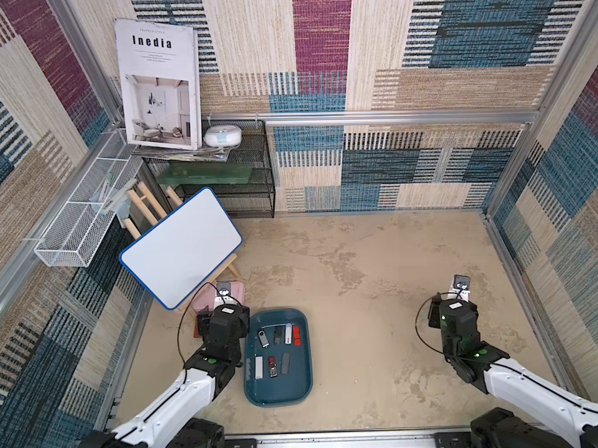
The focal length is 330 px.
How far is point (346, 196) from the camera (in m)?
1.217
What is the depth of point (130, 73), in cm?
78.1
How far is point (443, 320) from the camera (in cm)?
67.6
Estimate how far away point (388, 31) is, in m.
0.804
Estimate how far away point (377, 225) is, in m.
1.203
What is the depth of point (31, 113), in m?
0.672
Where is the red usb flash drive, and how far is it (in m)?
(298, 341), 0.910 m
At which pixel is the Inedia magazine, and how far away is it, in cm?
(159, 71), 77.7 cm
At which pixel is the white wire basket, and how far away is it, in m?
(70, 242), 0.709 m
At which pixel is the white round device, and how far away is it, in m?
(218, 135), 0.884 m
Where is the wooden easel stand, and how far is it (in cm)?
(147, 214), 82.5 cm
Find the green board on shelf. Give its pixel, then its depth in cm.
(176, 172), 101.2 cm
